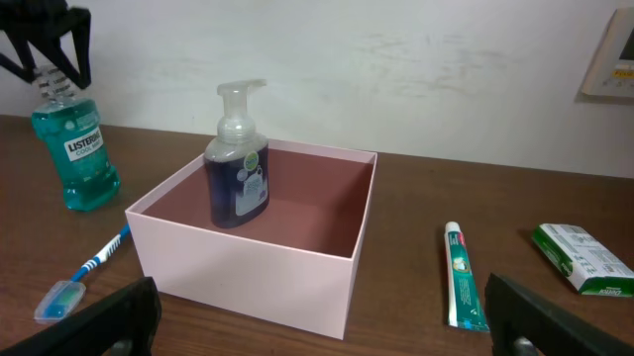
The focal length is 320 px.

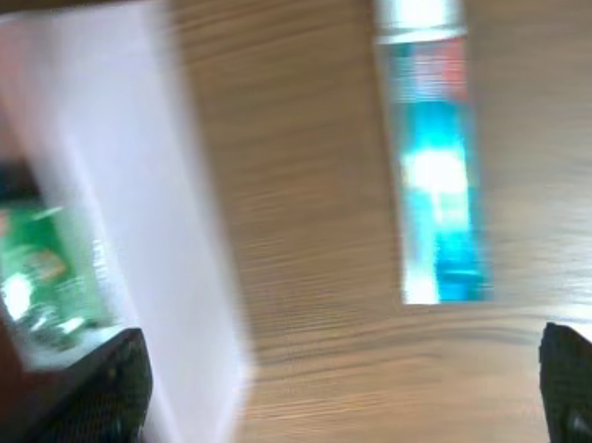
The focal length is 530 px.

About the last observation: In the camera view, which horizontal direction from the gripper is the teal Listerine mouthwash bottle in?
right
